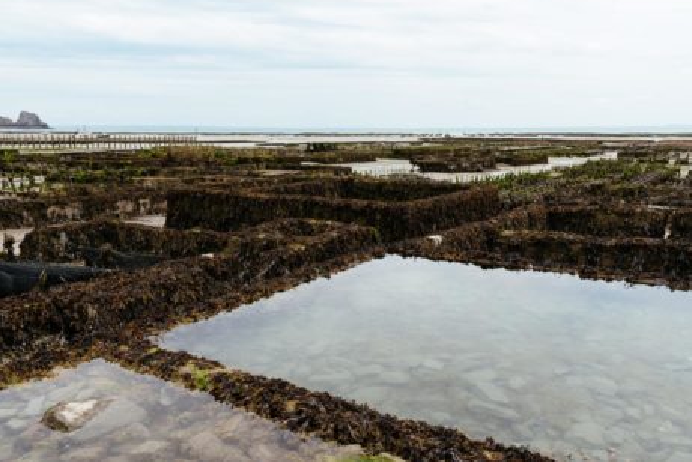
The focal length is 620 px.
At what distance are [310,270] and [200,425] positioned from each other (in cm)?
507

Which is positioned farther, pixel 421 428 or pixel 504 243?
pixel 504 243

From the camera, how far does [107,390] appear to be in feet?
17.8

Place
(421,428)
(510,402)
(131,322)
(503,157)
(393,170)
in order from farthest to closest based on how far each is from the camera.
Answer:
(503,157) > (393,170) > (131,322) > (510,402) > (421,428)

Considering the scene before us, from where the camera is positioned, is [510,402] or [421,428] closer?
[421,428]

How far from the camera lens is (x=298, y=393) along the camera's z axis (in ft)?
16.8

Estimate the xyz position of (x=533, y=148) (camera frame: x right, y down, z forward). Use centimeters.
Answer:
(2036, -897, 6834)

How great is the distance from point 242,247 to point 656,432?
22.7ft

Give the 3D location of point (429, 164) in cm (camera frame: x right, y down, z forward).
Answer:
(498, -395, 3736)

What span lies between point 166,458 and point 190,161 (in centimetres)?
3622

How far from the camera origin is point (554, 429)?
4971 millimetres

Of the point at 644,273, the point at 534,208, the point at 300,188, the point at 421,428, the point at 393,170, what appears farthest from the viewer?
the point at 393,170

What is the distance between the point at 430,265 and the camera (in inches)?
418

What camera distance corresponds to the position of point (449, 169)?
37.2 meters

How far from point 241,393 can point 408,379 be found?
1.66m

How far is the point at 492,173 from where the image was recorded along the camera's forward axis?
3608 cm

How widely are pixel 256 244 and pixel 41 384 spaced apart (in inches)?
203

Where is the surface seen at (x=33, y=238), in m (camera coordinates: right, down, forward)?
(-5.82, 0.14, 11.38)

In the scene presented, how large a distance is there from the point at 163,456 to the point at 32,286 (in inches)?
173

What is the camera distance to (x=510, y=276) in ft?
32.8

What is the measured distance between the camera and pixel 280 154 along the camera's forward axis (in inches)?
1966

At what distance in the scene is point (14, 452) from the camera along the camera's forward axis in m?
4.40
